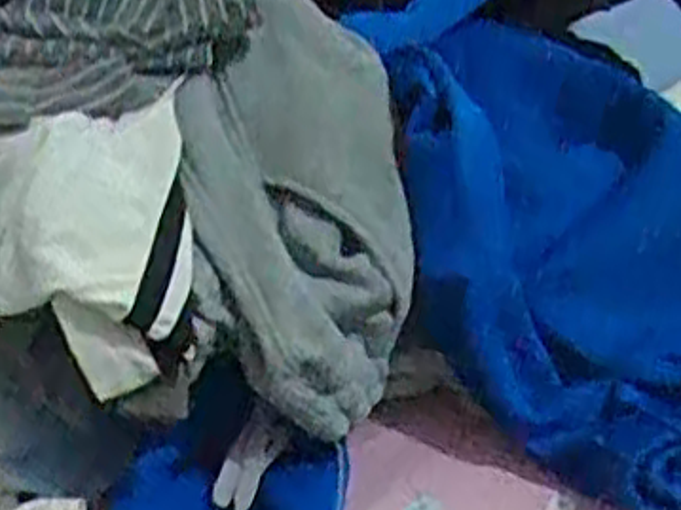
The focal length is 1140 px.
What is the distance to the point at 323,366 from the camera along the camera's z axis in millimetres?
654

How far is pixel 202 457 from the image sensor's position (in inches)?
26.06

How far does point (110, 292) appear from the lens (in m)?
0.599

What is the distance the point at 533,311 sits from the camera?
71.1 cm

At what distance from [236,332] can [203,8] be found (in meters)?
0.208

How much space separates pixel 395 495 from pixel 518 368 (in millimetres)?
104

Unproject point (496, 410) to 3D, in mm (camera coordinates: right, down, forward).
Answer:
(95, 95, 692)

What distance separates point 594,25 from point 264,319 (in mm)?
325

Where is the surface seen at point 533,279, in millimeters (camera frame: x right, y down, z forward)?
(117, 15, 690)

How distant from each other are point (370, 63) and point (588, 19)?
0.195 metres

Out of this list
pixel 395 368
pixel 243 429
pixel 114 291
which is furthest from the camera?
pixel 395 368

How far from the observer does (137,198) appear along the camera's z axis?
640 millimetres

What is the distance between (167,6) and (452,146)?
198mm

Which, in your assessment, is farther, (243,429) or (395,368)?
(395,368)

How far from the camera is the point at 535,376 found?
0.661 metres

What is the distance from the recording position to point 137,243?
0.622 meters

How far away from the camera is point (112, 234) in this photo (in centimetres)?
62.0

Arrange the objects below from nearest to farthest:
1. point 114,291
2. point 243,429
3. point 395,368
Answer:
point 114,291
point 243,429
point 395,368

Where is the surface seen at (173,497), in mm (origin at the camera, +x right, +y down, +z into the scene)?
(-96, 140, 651)

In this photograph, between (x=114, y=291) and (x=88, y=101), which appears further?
(x=88, y=101)

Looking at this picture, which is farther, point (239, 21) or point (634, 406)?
point (239, 21)

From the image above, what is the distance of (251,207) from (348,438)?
150mm

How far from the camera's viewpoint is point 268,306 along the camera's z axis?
642 millimetres
